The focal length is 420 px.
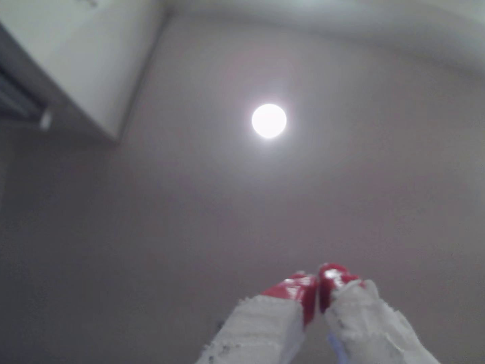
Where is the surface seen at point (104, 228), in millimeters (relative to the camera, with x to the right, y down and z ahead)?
(-321, 104, 905)

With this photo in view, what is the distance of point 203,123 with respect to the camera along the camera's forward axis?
945 mm

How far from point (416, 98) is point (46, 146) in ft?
3.133

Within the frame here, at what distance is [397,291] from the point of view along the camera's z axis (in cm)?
84.1

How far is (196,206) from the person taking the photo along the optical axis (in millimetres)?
904

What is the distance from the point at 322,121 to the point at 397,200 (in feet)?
0.818

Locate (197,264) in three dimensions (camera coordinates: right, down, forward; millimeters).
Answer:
(-99, 176, 877)

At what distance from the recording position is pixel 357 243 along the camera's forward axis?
87.2 cm

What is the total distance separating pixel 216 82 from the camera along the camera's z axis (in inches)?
38.13

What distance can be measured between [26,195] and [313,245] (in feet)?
2.395

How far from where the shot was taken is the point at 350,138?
92.5cm

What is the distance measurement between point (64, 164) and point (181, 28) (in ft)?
1.510

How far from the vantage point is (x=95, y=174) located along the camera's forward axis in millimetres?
933

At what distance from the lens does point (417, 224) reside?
2.871ft

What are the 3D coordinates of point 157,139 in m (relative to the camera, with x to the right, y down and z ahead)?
(-0.200, -0.097, 0.942)

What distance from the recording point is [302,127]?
93.5 cm

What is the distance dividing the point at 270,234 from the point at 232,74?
0.389 metres

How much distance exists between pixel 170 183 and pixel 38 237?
383 millimetres
